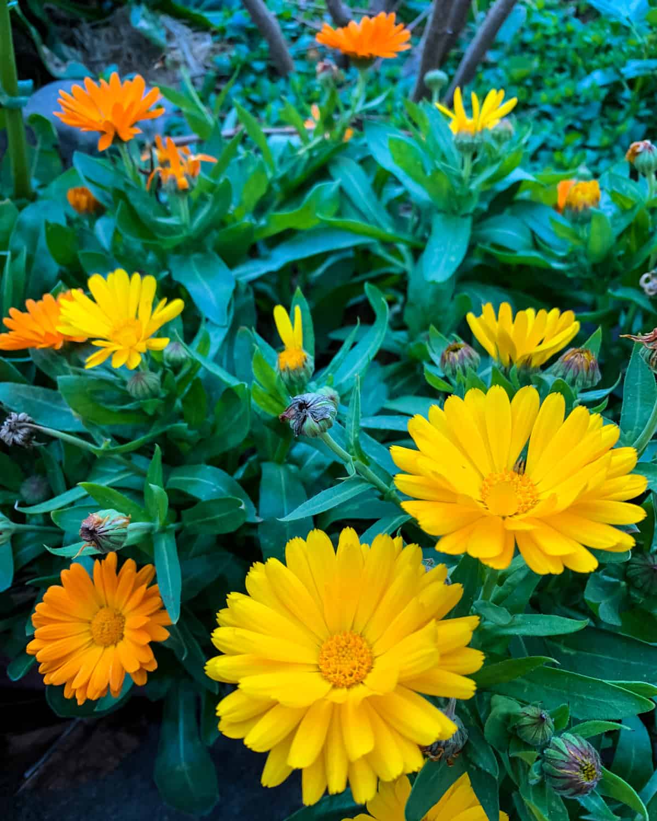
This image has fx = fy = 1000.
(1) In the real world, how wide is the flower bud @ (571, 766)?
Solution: 0.7 in
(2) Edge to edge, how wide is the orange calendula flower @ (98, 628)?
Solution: 2.0 in
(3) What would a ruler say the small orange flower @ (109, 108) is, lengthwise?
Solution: 1.9 in
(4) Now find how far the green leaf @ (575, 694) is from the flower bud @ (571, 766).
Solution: 1.0 in
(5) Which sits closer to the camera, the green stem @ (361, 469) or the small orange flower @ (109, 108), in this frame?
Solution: the green stem
